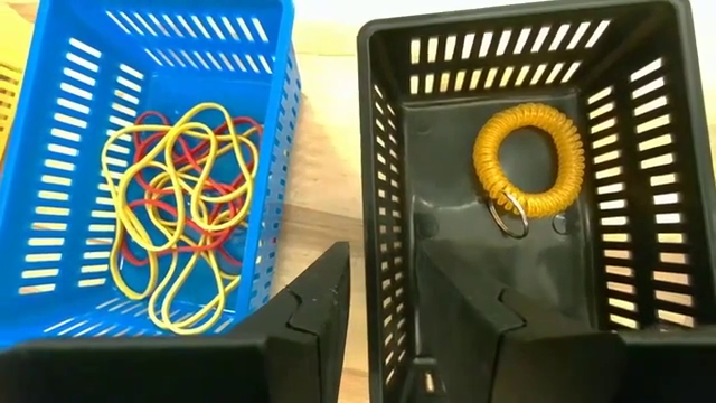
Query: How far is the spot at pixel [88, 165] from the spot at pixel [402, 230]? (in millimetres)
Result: 156 mm
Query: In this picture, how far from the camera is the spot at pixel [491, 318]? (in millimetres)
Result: 64 mm
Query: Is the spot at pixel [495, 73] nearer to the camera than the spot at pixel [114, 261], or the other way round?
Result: the spot at pixel [495, 73]
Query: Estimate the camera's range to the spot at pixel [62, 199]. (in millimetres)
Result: 167 mm
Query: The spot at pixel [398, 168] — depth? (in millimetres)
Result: 175 mm
